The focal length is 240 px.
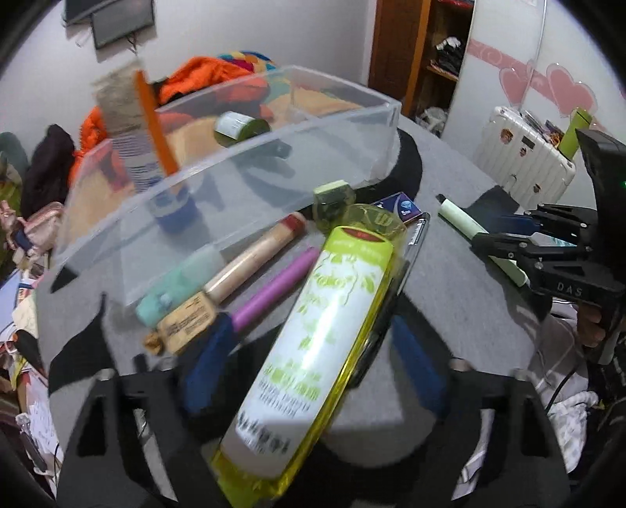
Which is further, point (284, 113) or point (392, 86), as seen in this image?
point (392, 86)

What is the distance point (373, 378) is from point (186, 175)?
149 millimetres

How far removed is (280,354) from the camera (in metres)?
0.102

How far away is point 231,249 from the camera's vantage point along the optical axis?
0.165m

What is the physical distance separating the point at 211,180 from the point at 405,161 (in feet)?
0.656

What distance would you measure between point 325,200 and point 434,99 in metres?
1.707

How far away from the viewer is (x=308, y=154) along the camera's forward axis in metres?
0.146

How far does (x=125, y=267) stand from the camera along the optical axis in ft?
0.379

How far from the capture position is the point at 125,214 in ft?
0.306

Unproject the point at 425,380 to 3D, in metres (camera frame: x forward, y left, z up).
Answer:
(0.070, -0.040, -0.046)

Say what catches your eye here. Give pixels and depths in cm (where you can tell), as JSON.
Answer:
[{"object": "purple pen", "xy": [274, 291], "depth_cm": 14.2}, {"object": "mint tube", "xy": [176, 281], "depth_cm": 13.4}, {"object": "beige tube", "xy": [250, 262], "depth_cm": 14.9}, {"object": "clear plastic bin", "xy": [250, 164]}, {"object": "small dark green bottle", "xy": [241, 127], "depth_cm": 19.3}, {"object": "white label", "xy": [313, 344], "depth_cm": 10.1}]

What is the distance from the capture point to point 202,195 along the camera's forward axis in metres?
0.120

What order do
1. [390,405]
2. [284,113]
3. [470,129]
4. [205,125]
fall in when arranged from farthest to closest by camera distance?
[470,129] > [284,113] > [205,125] > [390,405]

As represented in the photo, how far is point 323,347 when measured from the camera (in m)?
0.100

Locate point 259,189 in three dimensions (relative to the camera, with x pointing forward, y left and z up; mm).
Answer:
(145, 33, 40)

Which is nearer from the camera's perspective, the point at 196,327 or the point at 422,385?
the point at 422,385

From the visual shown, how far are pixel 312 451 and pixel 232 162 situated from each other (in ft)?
0.527

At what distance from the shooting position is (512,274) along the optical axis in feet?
0.495
